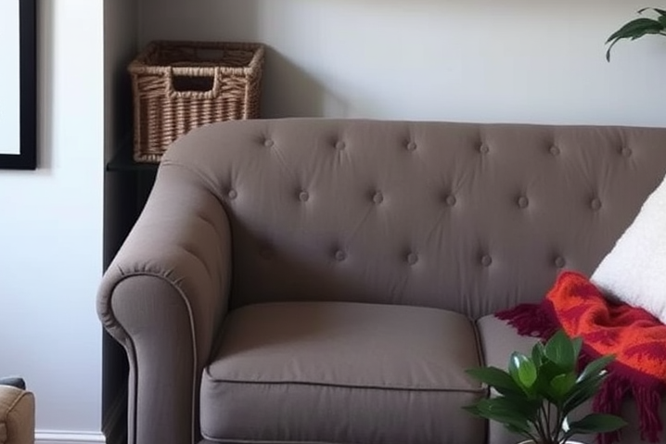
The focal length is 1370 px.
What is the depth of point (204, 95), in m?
3.23
